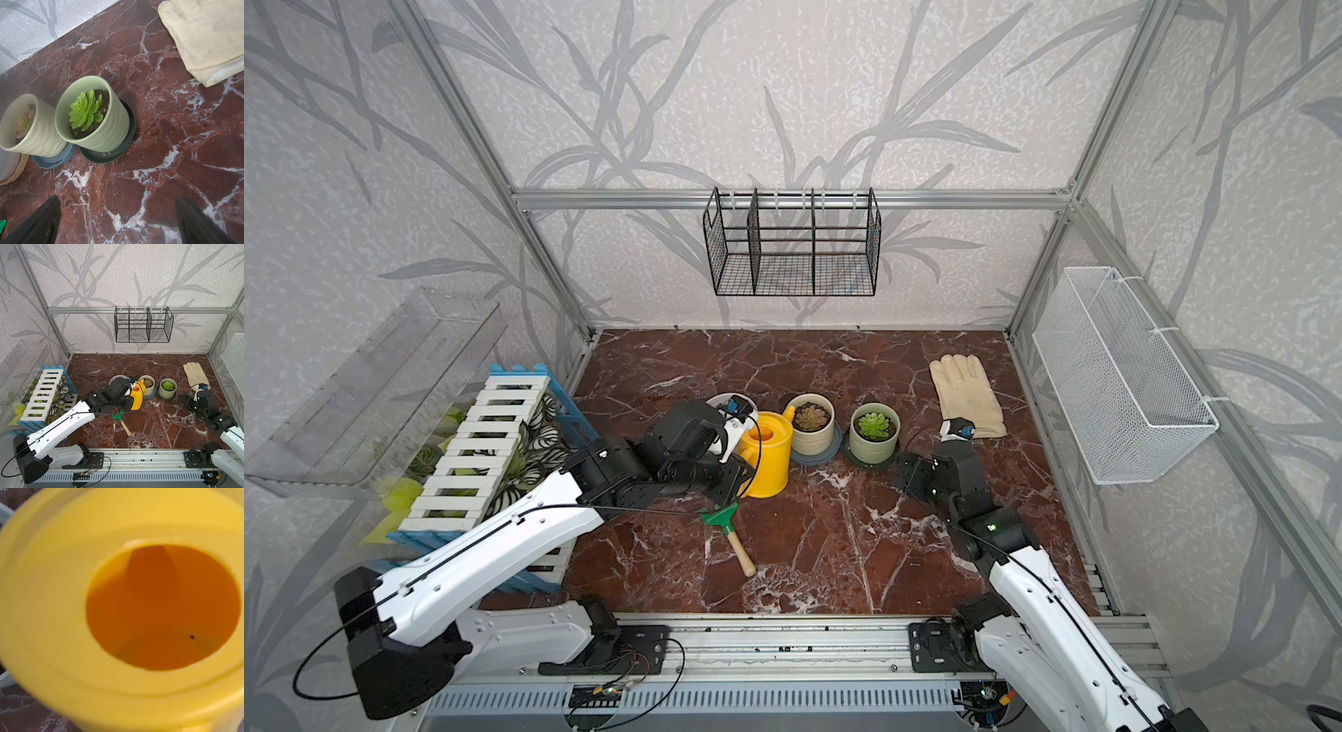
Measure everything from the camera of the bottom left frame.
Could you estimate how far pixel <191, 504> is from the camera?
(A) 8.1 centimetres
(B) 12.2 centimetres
(A)
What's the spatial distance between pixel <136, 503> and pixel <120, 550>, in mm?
14 millimetres
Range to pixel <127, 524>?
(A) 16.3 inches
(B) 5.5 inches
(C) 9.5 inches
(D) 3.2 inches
(D)
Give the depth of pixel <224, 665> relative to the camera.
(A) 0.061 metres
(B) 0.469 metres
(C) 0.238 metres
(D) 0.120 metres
(A)
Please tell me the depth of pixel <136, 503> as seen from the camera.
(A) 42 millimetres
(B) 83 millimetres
(B)
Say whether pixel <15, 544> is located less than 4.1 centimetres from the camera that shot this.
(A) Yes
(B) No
(B)
